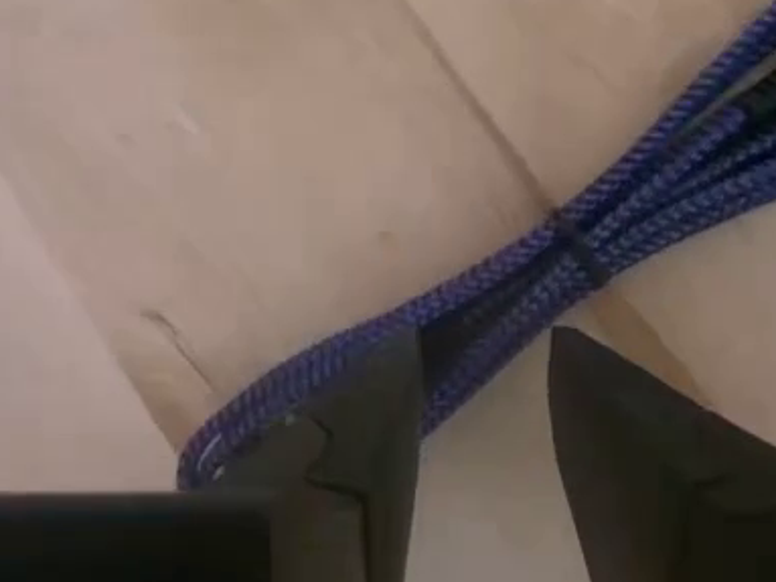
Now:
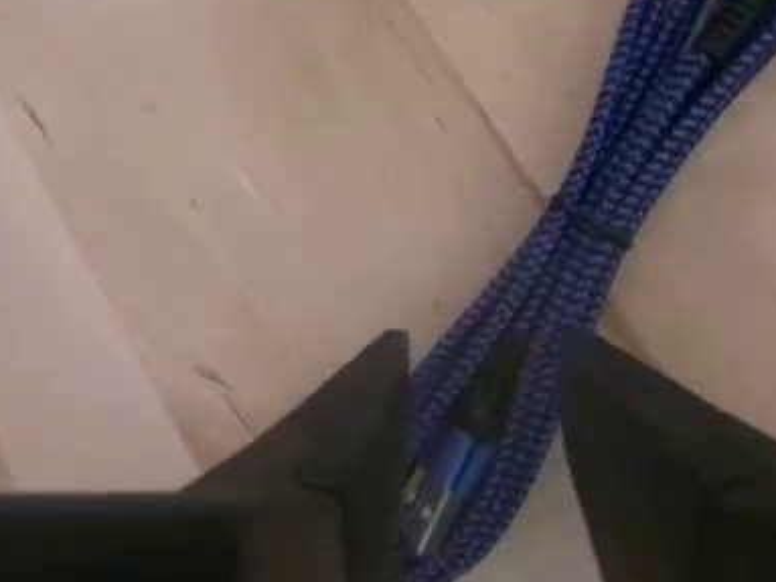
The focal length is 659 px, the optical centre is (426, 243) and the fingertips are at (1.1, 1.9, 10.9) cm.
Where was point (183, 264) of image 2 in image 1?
[121, 206]
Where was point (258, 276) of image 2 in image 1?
[200, 216]
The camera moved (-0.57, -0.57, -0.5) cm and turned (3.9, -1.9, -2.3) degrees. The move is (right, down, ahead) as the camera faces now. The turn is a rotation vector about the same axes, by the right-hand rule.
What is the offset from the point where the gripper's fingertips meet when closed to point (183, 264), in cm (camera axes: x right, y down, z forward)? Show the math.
In image 1: (121, 206)
Lens distortion: small
Corrected for the turn = (121, 206) rotated by (-3.9, 1.9, 2.3) degrees = (149, 240)
Disparity in x = 149 − 183 = -34 px
Pixels from centre = 149 − 426 = -277 px
Depth = (focal length × move right − pixels from centre × move ahead) / disparity = (659 × (-0.57) − (-277) × (-0.5)) / (-34) = (-375.63 − 138.5) / (-34) = -514.13 / (-34) = 15.1 cm
Right of the camera = (x − centre x) × depth / focal length = (183 − 426) × 15.1 / 659 = -5.6 cm
Down from the camera = (y − centre y) × depth / focal length = (264 − 243) × 15.1 / 659 = 0.5 cm
From the fingertips = (right, down, depth) − fingertips = (-5.6, 0.5, 15.1) − (1.1, 1.9, 10.9) = (-6.7, -1.4, 4.2) cm
If I closed now, would that point be between the fingertips? no
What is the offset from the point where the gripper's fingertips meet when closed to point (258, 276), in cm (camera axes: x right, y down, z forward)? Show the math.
In image 1: (200, 216)
Lens distortion: small
Corrected for the turn = (200, 216) rotated by (-3.9, 1.9, 2.3) degrees = (225, 252)
Disparity in x = 225 − 258 = -33 px
Pixels from centre = 225 − 426 = -201 px
Depth = (focal length × move right − pixels from centre × move ahead) / disparity = (659 × (-0.57) − (-201) × (-0.5)) / (-33) = (-375.63 − 100.5) / (-33) = -476.13 / (-33) = 14.4 cm
Right of the camera = (x − centre x) × depth / focal length = (258 − 426) × 14.4 / 659 = -3.7 cm
Down from the camera = (y − centre y) × depth / focal length = (276 − 243) × 14.4 / 659 = 0.7 cm
From the fingertips = (right, down, depth) − fingertips = (-3.7, 0.7, 14.4) − (1.1, 1.9, 10.9) = (-4.8, -1.2, 3.5) cm
If I closed now, would that point be between the fingertips? no
